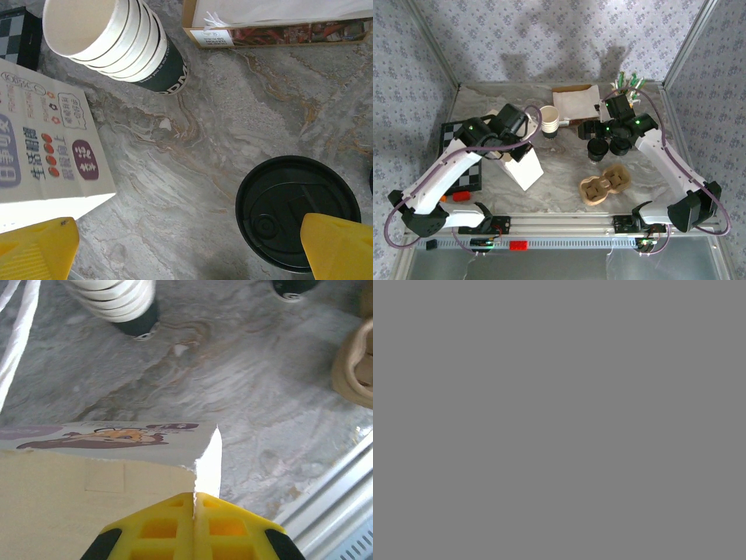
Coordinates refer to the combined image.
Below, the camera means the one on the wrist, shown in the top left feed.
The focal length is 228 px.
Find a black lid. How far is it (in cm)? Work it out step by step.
Location: (285, 204)
Edges: (252, 249), (332, 170)
Span in the image = √((332 − 252)² + (249 − 170)²) = 112 px
Real span ≈ 8.7 cm
Depth = focal length × real span / span in the image = 228 × 8.7 / 112 = 17.7 cm
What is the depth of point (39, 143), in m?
0.289
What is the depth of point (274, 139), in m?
0.290
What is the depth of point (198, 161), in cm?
32.6
